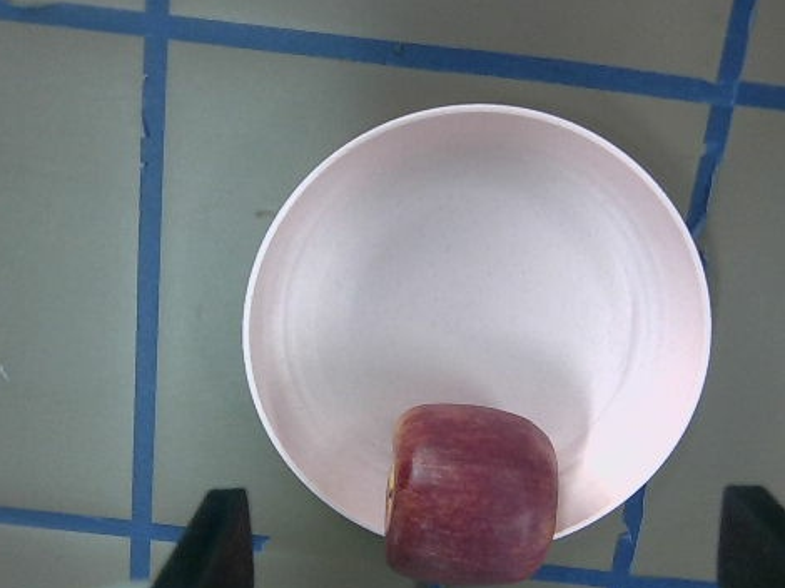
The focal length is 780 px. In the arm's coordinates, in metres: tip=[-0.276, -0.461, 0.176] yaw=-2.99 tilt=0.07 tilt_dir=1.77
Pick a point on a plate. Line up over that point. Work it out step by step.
Plate: pixel (463, 251)
Spot straight below the gripper: (459, 283)
Error right in the image: about 0.001 m
Error up in the image: about 0.015 m
Image right, in the arm's axes = (cos(yaw), sin(yaw)) = (cos(-2.99), sin(-2.99)) = (-0.989, -0.151)
Image up, in the arm's axes = (-sin(yaw), cos(yaw)) = (0.151, -0.989)
Move = error right * image right + error up * image up = 0.001 * (-0.989, -0.151) + 0.015 * (0.151, -0.989) = (0.001, -0.015) m
Target = tip + move = (-0.276, -0.461) + (0.001, -0.015) = (-0.275, -0.476) m
Length of the move = sqrt(0.001^2 + (-0.015)^2) = 0.015 m
Lined up to begin with (within 0.02 m)? 0.015 < 0.02, so yes
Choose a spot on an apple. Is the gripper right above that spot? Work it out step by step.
Apple: pixel (471, 493)
Spot straight below the gripper: (459, 283)
Error right in the image: about 0.001 m
Error up in the image: about -0.064 m
Image right, in the arm's axes = (cos(yaw), sin(yaw)) = (cos(-2.99), sin(-2.99)) = (-0.989, -0.151)
Image up, in the arm's axes = (-sin(yaw), cos(yaw)) = (0.151, -0.989)
Move = error right * image right + error up * image up = 0.001 * (-0.989, -0.151) + (-0.064) * (0.151, -0.989) = (-0.011, 0.063) m
Target = tip + move = (-0.276, -0.461) + (-0.011, 0.063) = (-0.287, -0.398) m
Length of the move = sqrt((-0.011)^2 + 0.063^2) = 0.064 m
Lined up (within 0.02 m)? 0.064 >= 0.02, so no
